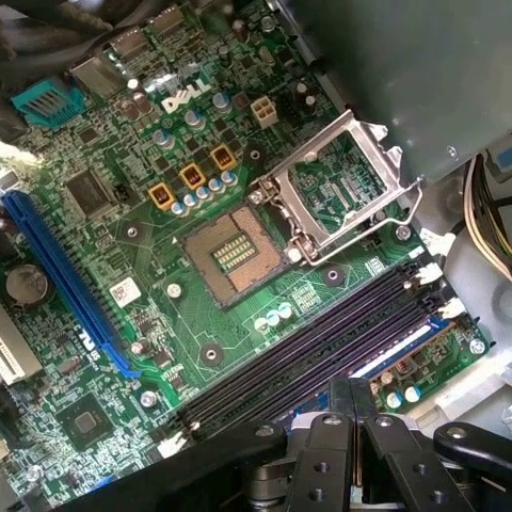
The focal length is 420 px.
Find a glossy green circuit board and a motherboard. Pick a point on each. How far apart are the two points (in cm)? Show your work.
Glossy green circuit board: at (130, 242), depth ≈ 21.6 cm
Motherboard: at (202, 251), depth ≈ 21.6 cm
Gap in the image plane ≈ 3.7 cm
Depth gap = 21.6 − 21.6 = 0.0 cm
Straight-line distance = √(gap in the image plane² + depth gap²) = √(3.7² + 0.0²) = 3.7 cm
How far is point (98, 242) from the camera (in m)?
0.215
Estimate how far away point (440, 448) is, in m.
0.103
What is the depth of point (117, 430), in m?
0.213
